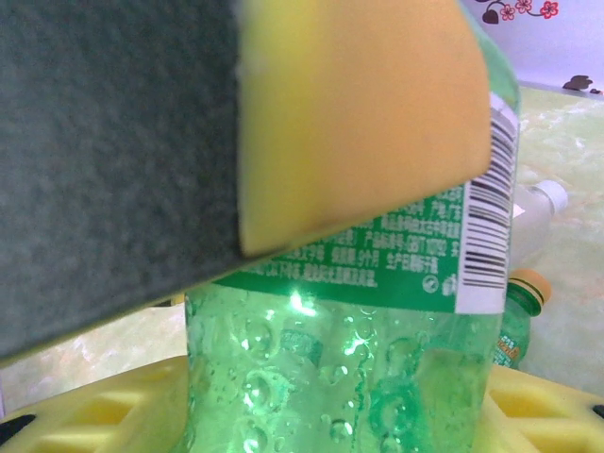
<question>For this image, determine the depth of point (489, 203). Measure in millimetres. Leave out the unit.</question>
<answer>64</answer>
<question>What's the 3D distance point (489, 203) to the labelled green bottle near (359, 359) in millimetres? Leave out the unit.</question>
<answer>35</answer>
<question>Is point (558, 151) nearer to the point the photo was taken from than point (408, 265)?</question>
<answer>Nope</answer>
<question>Please compute the straight-line distance between point (190, 380) and point (558, 151). Measure in millimetres. Leave out the unit.</question>
<answer>453</answer>
<question>For this image, determine the depth of the labelled green bottle near (359, 359). Measure in millimetres. Leave out the unit.</question>
<answer>57</answer>
<question>Find the distance between point (190, 380) and the camera. Measure in millimetres. Leave out the unit.</question>
<answer>71</answer>
<question>the depth at point (189, 376) in millimetres? Leave out the unit.</question>
<answer>72</answer>
<question>So how far is point (563, 407) from point (408, 265) in millimetres? Leave out the unit.</question>
<answer>37</answer>
